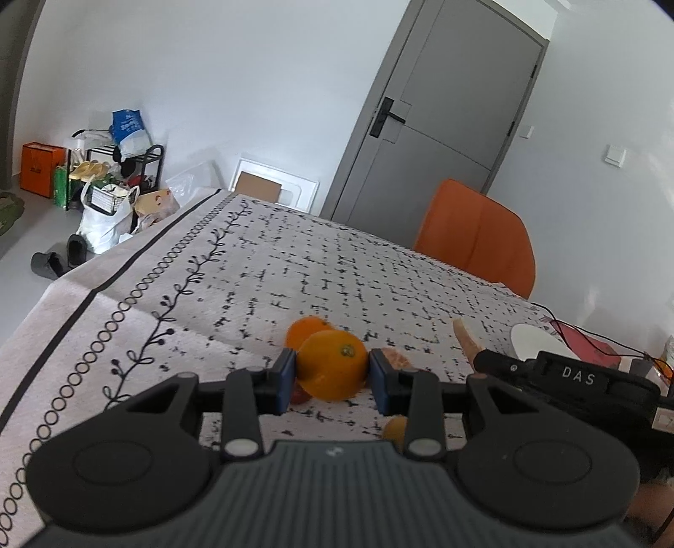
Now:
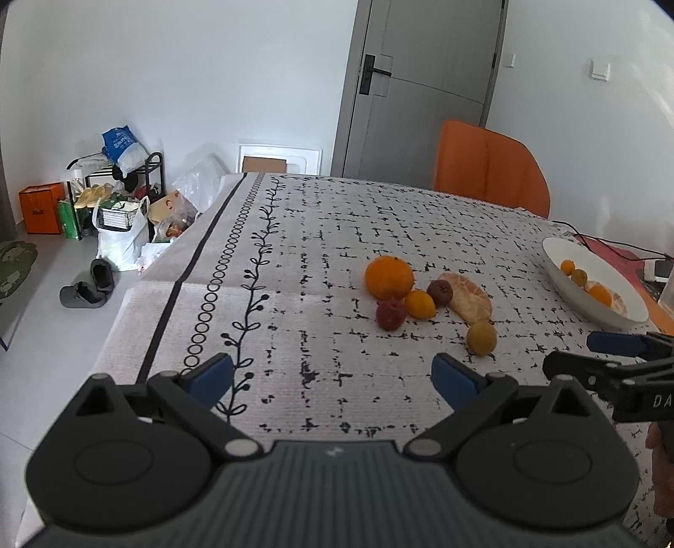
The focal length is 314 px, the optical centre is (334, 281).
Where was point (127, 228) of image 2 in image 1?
[111, 212]
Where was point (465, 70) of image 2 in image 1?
[480, 133]
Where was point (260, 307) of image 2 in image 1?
[161, 341]
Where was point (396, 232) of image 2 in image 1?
[348, 288]
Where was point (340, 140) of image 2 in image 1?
[339, 177]
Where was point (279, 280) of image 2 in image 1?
[195, 316]
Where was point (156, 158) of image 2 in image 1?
[157, 151]
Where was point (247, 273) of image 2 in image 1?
[164, 299]
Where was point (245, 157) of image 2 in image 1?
[243, 172]
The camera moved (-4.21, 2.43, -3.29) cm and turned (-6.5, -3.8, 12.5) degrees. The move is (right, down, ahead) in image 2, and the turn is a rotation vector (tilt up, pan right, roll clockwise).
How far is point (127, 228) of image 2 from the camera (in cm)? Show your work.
In image 1: (111, 212)
Lens distortion: too large to triangulate
Estimated depth ≈ 131.9 cm
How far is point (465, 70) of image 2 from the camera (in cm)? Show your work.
In image 1: (480, 133)
Lens distortion: too large to triangulate
Estimated depth ≈ 141.6 cm
